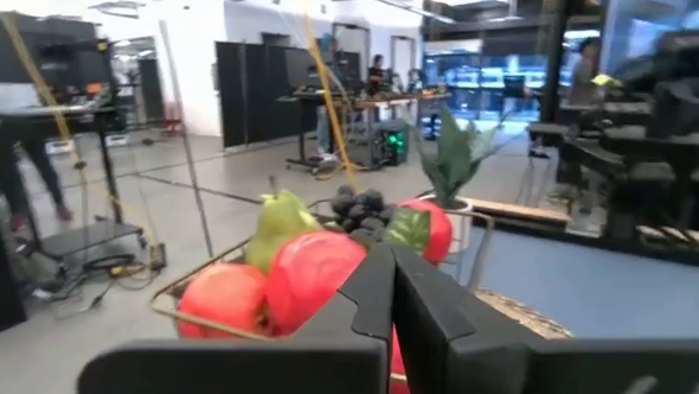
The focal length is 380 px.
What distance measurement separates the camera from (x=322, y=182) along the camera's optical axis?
4.19 meters

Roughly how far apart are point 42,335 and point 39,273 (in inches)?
21.52

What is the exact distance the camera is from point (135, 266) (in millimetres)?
2406

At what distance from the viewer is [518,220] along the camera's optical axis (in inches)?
29.40

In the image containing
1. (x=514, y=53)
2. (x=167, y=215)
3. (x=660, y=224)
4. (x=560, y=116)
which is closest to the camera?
(x=660, y=224)

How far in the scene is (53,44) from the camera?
208.5 centimetres

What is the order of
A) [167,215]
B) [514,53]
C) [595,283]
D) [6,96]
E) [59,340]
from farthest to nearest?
[514,53]
[167,215]
[6,96]
[59,340]
[595,283]

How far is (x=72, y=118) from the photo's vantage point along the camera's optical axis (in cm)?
224.7

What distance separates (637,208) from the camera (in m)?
0.62

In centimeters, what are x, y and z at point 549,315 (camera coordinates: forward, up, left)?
(46.0, -14.4, -24.4)

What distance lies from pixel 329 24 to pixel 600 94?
5437 millimetres

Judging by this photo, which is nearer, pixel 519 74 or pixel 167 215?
pixel 167 215

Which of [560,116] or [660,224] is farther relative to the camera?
[560,116]

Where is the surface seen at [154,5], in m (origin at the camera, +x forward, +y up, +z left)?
(5.281, 2.627, 2.674)

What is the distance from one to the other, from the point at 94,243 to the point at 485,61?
471.3 cm

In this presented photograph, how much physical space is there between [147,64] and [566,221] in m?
5.73

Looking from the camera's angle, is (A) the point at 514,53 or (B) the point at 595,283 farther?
(A) the point at 514,53

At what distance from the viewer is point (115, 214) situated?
2809mm

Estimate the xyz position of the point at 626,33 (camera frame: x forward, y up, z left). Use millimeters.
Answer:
(998, 433, -736)

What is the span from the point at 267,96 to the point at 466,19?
2879mm

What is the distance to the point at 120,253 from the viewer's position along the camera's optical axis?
8.396ft

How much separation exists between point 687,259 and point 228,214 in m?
3.21

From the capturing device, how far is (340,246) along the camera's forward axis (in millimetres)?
271
